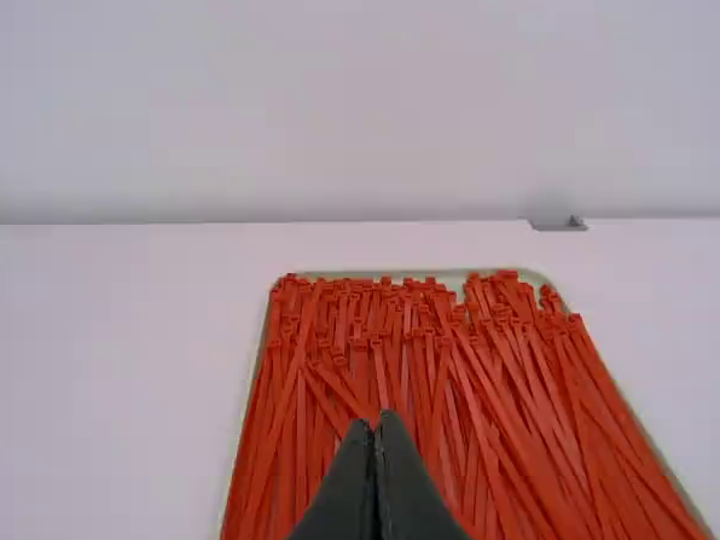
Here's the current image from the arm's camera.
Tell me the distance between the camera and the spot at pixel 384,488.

The spot at pixel 384,488 sits about 2.6 inches away.

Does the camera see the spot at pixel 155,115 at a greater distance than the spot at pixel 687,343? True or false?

True

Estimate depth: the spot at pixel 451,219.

That's 23.3 inches.

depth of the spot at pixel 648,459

Its depth is about 11.1 inches.

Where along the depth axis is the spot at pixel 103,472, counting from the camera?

It's about 11.2 inches away.

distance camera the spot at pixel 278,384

About 13.0 inches.

